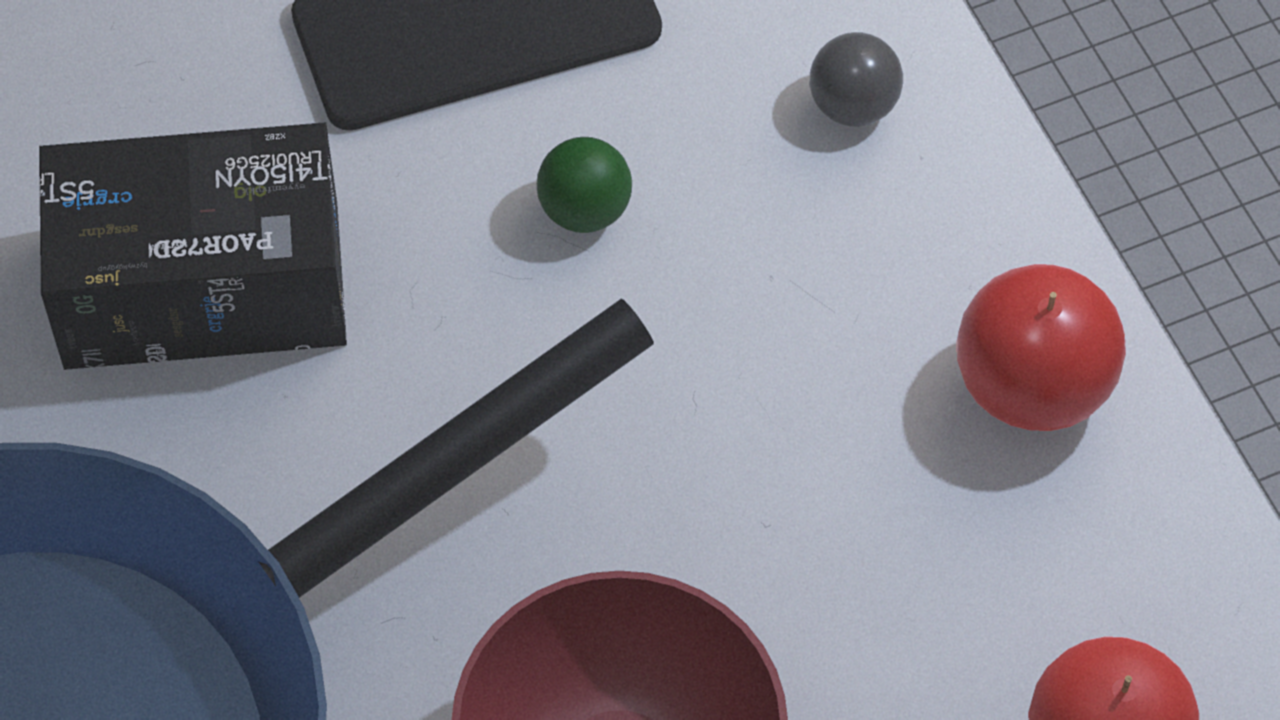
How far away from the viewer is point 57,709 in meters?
1.212

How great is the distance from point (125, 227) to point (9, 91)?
0.140 meters

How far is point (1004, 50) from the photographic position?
236.2cm

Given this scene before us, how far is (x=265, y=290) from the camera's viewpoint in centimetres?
125.2

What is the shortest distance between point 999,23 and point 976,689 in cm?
122.0

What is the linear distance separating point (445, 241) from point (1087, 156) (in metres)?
1.079

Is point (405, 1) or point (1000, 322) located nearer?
point (1000, 322)

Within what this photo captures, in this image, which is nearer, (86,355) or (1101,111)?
(86,355)

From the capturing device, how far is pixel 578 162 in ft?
4.246

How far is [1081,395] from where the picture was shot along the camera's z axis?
4.063 feet

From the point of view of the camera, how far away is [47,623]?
1.229 m

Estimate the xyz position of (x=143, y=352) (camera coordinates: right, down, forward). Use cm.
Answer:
(-20.1, -0.3, 128.3)

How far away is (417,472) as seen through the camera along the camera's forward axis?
1.205 meters

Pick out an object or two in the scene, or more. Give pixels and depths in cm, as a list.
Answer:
- box [191,246]: 124.7 cm

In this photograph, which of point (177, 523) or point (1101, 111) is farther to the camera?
point (1101, 111)

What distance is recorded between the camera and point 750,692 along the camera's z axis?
3.909ft

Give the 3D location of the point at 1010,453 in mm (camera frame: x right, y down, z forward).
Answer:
(149, 38, 1274)

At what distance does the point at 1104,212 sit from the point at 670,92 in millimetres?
986
